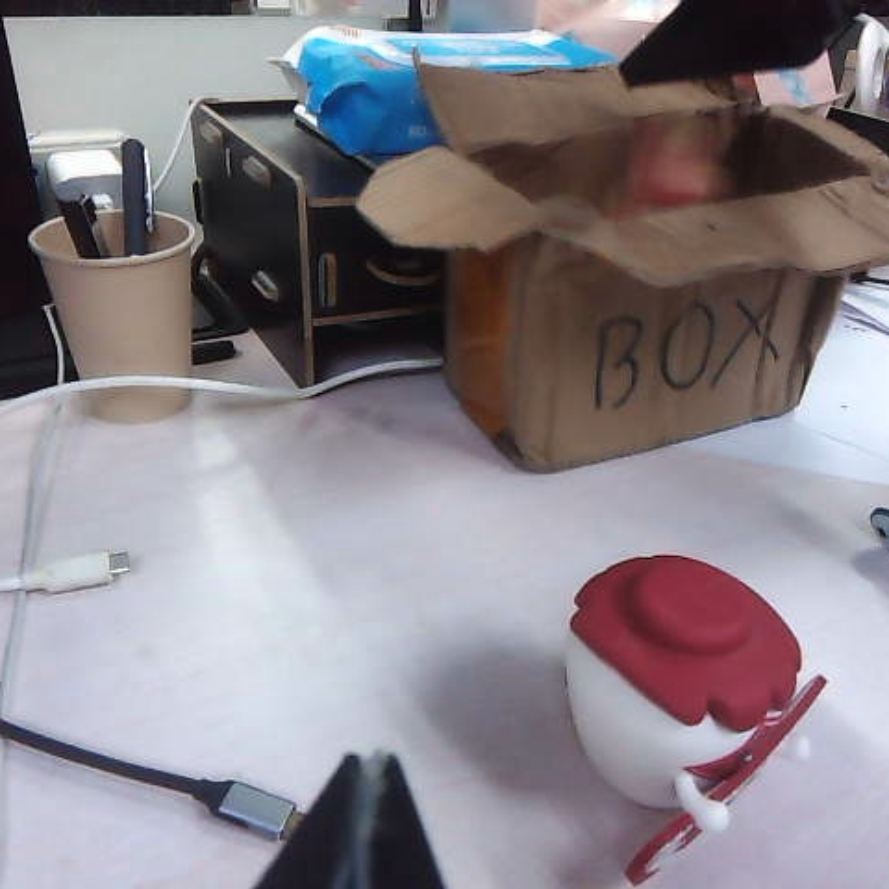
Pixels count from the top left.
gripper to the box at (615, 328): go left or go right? Right.
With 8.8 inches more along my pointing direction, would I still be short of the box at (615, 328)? Yes.
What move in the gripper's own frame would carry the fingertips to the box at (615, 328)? 3.2 inches to the right, 2.5 inches down, 12.1 inches forward.
